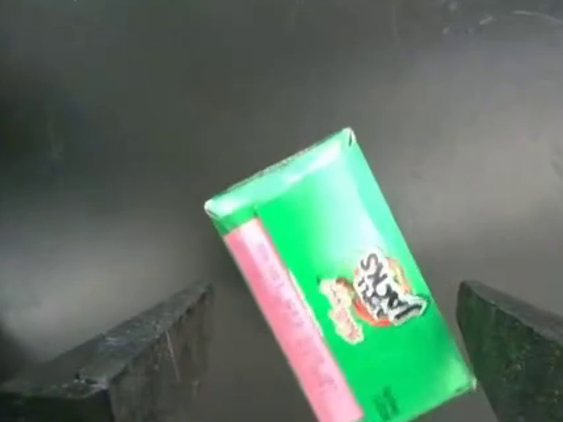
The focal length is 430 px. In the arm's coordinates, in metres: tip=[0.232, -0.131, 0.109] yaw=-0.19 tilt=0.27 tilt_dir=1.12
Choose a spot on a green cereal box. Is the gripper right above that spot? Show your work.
Green cereal box: at (337, 294)
Spot straight below the gripper: (338, 298)
Error right in the picture ≈ -0.001 m
Error up in the picture ≈ 0.002 m
Picture right, in the arm's axes = (cos(yaw), sin(yaw)) = (cos(-0.19), sin(-0.19)) = (0.982, -0.189)
Picture up, in the arm's axes = (-sin(yaw), cos(yaw)) = (0.189, 0.982)
Move = error right * picture right + error up * picture up = -0.001 * (0.982, -0.189) + 0.002 * (0.189, 0.982) = (-0.001, 0.002) m
Goal = tip + move = (0.232, -0.131) + (-0.001, 0.002) = (0.231, -0.129) m
Length of the move = sqrt((-0.001)^2 + 0.002^2) = 0.002 m
Lined up (within 0.02 m)? 0.002 < 0.02, so yes
